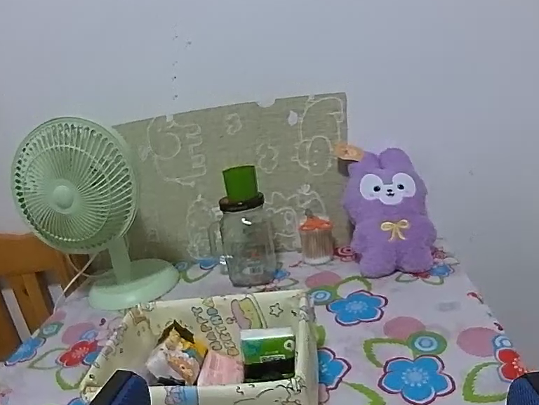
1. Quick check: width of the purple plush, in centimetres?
12.1 centimeters
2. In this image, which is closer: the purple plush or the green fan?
the green fan
